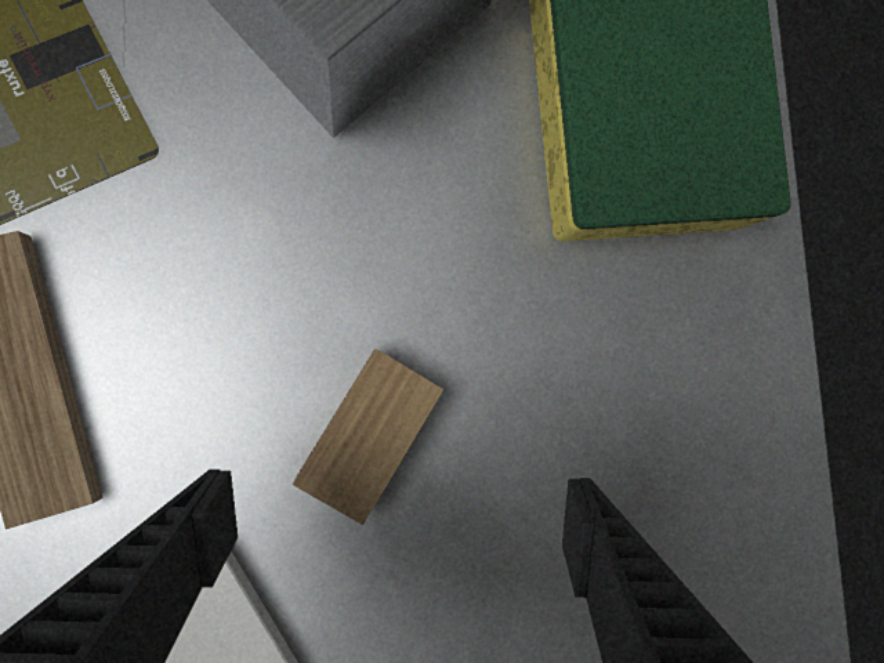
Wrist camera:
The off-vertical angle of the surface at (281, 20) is 1 deg.
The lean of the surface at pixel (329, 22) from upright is 90 deg.
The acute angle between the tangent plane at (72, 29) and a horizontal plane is 0 deg.
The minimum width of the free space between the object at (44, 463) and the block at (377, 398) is 55mm.
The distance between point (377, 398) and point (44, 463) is 93mm.
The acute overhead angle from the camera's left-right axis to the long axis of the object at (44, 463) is 74 deg.
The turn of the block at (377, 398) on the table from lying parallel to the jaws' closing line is 60 deg.
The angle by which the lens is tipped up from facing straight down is 9 deg.
